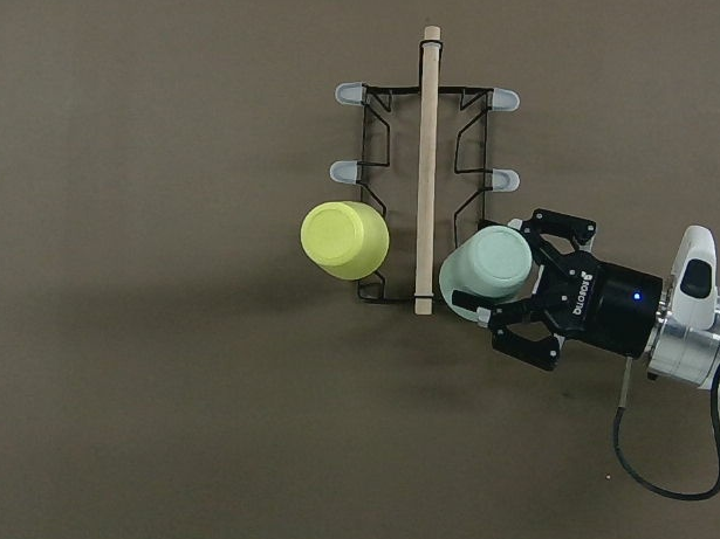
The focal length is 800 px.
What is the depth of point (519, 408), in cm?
83.3
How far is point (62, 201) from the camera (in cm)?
84.9
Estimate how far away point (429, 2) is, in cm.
88.2
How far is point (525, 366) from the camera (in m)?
0.84
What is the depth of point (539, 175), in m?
0.86
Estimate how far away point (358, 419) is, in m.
0.83
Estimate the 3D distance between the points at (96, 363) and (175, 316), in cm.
9.3
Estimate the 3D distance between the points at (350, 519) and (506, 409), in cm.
19.4
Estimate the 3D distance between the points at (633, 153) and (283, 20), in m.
0.41
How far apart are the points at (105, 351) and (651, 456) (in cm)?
57.6
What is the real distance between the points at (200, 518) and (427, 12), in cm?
58.3
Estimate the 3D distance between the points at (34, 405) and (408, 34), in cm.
55.0
